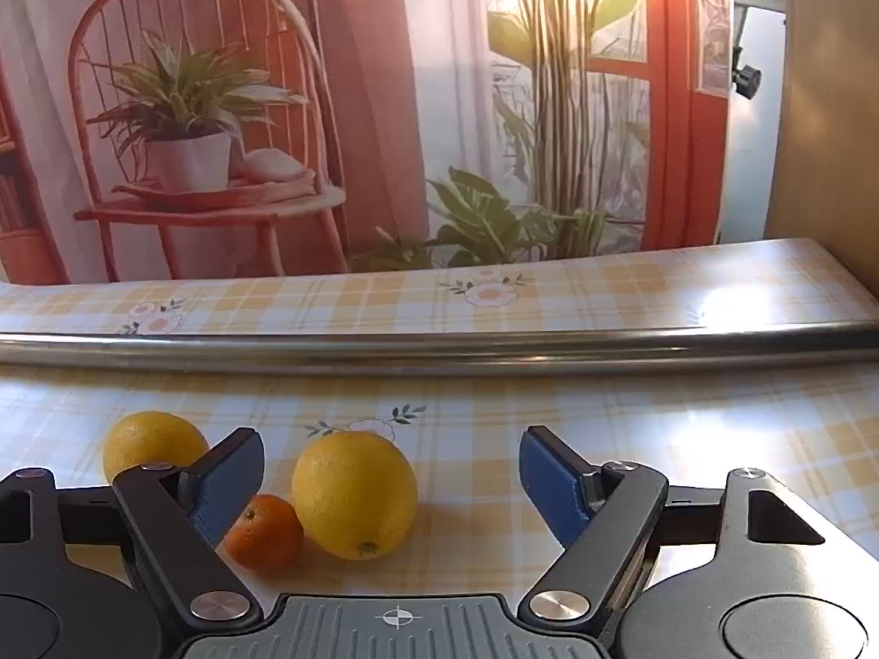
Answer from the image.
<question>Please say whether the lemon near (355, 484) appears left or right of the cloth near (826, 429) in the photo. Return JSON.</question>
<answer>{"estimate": "left"}</answer>
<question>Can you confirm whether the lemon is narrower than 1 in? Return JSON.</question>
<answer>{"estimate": false}</answer>
